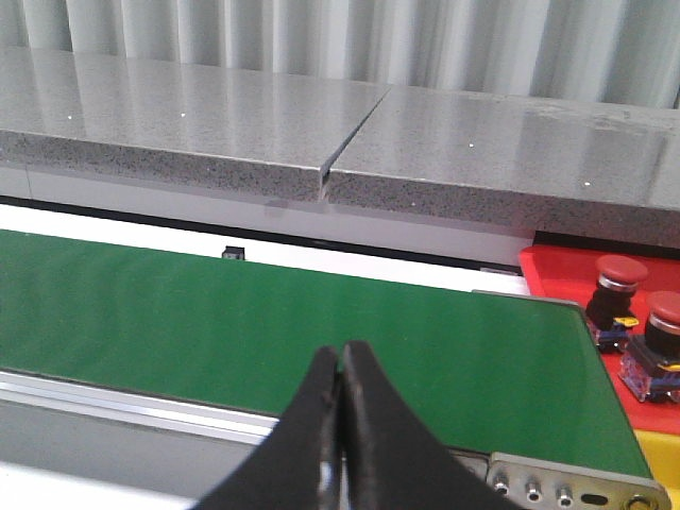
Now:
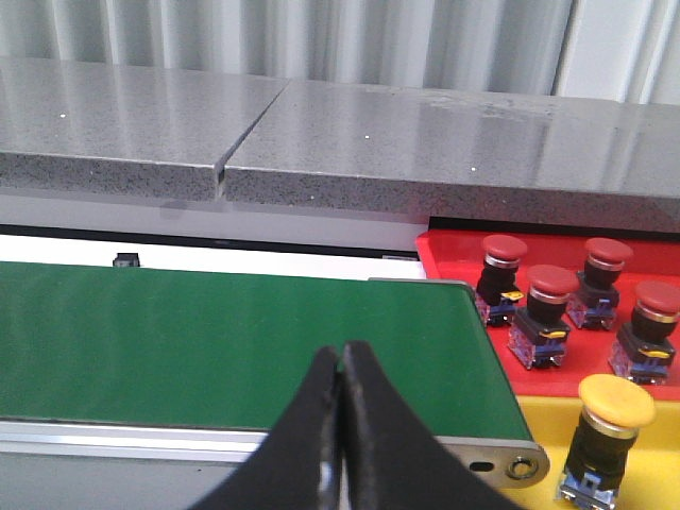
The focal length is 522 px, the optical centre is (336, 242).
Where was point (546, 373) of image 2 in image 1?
[661, 408]
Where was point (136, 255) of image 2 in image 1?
[242, 249]
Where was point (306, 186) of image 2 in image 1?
[408, 192]
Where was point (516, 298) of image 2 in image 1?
[631, 324]
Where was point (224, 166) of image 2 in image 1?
[329, 169]
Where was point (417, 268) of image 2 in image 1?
[518, 283]
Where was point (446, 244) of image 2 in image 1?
[551, 261]
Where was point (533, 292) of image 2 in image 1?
[654, 320]
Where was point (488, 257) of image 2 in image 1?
[602, 278]
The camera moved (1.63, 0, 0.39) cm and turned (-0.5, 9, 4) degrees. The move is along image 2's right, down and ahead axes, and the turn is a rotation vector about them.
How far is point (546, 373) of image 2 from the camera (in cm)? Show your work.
Match in image 1: (661, 408)
Lens distortion: small
With the camera's turn undone = (661, 408) rotated by (0.5, -9, -4) degrees = (565, 372)
Shift in x = 565 − 546 = 19 px
Pixels from centre = 565 − 336 = 229 px
Depth = (focal length × move right − pixels from centre × move ahead) ÷ shift = (522 × 1.63 − 229 × 0.39) ÷ 19 = (850.86 − 89.31) ÷ 19 = 761.55 ÷ 19 = 40.1 cm
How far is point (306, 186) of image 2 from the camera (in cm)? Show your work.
Match in image 1: (408, 192)
Lens distortion: small
With the camera's turn undone = (408, 192) rotated by (0.5, -9, -4) degrees = (322, 186)
Shift in x = 322 − 306 = 16 px
Pixels from centre = 322 − 336 = -14 px
Depth = (focal length × move right − pixels from centre × move ahead) ÷ shift = (522 × 1.63 − (-14) × 0.39) ÷ 16 = (850.86 − (-5.46)) ÷ 16 = 856.32 ÷ 16 = 53.5 cm
